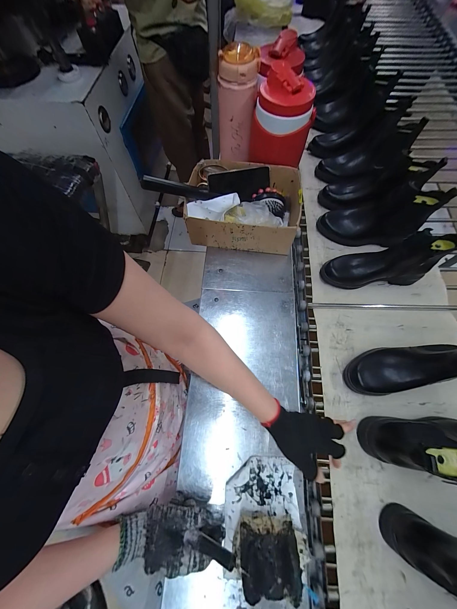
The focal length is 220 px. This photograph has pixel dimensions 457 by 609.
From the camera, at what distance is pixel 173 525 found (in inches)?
13.33

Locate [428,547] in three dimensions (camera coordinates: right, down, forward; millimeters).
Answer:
(287, 349, 321)

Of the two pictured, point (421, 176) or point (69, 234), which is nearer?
point (69, 234)

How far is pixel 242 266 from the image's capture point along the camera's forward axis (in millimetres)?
584

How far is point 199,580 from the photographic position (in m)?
0.357

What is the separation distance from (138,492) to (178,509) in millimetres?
86

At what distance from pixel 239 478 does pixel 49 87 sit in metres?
1.429

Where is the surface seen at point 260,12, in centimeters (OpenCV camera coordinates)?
(14.3, -128.4, 98.1)

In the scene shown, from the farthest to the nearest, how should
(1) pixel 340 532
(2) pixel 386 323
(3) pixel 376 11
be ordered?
(3) pixel 376 11
(2) pixel 386 323
(1) pixel 340 532

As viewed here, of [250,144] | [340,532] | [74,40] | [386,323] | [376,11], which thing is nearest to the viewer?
[340,532]

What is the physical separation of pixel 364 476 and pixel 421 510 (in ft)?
0.341

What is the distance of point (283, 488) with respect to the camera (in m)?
0.399

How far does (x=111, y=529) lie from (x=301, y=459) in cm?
30.7

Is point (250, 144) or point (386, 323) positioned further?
point (250, 144)

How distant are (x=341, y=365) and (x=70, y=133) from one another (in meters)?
1.276

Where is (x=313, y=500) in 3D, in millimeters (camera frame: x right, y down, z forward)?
(160, 369, 421)

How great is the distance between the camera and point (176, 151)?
121.0 cm

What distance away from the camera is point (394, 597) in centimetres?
36.5

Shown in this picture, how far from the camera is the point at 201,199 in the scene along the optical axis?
539mm

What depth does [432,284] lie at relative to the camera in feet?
1.926

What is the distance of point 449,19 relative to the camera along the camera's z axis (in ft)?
3.876

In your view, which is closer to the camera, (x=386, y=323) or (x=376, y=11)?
(x=386, y=323)

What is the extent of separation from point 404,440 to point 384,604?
26.7 cm
